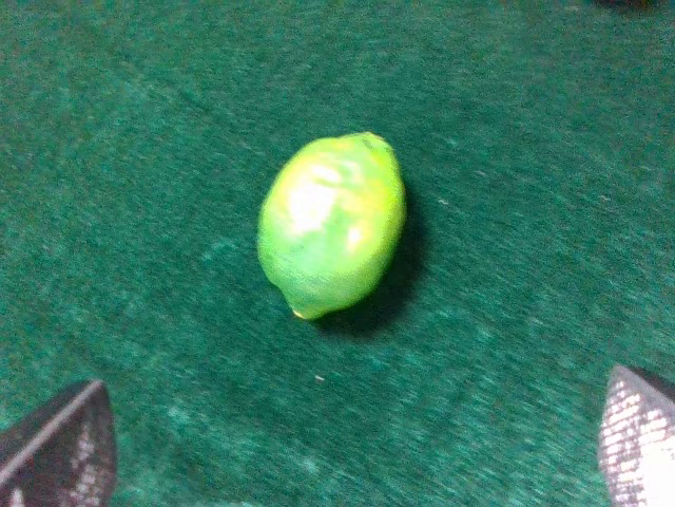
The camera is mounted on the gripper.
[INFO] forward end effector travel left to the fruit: 15 cm
